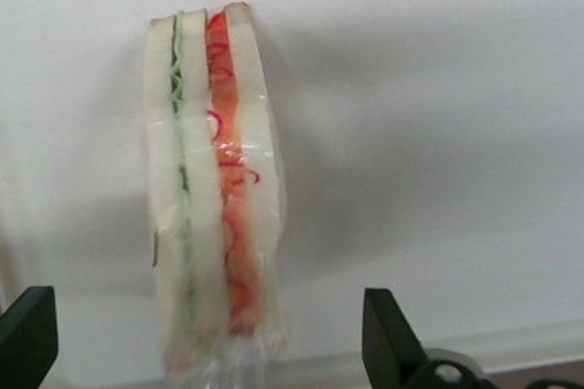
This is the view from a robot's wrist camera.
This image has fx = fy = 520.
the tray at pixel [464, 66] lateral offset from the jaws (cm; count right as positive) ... 12.0
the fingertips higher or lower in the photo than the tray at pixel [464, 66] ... lower
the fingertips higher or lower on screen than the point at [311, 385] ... higher
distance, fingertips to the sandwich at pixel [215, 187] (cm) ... 3.7
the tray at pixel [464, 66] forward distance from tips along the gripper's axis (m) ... 0.110
